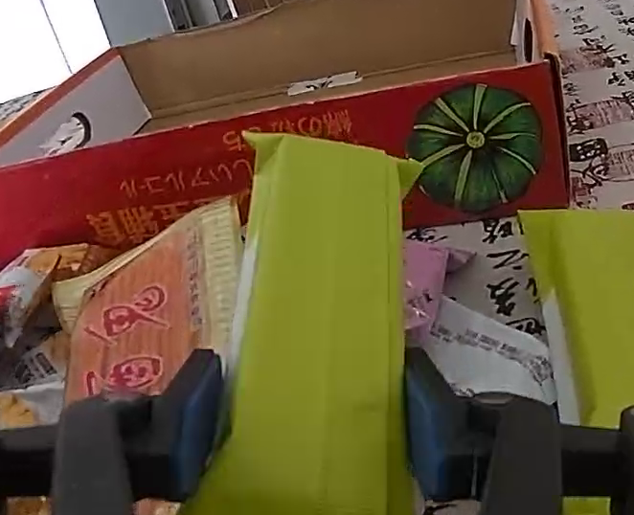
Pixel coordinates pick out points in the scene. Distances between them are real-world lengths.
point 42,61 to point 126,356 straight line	2955mm
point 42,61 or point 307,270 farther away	point 42,61
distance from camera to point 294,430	118mm
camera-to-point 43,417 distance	233mm
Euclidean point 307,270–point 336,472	46mm
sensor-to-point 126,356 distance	237mm
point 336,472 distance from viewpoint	113mm
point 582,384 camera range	181mm
